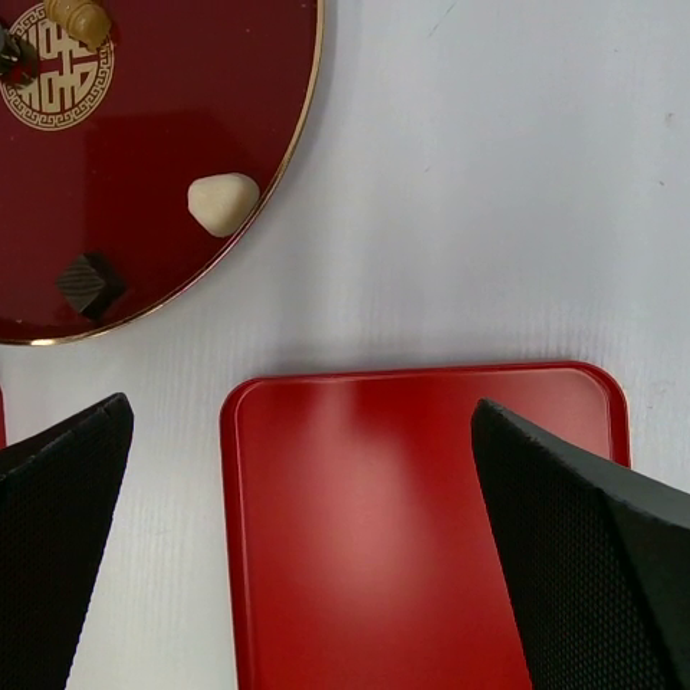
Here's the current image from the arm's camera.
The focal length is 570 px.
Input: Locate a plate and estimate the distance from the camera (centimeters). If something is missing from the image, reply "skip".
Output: [178, 102], 28.3 cm
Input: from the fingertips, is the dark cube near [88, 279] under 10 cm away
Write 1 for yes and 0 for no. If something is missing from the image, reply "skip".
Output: 0
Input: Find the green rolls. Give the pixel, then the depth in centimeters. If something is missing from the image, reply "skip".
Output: skip
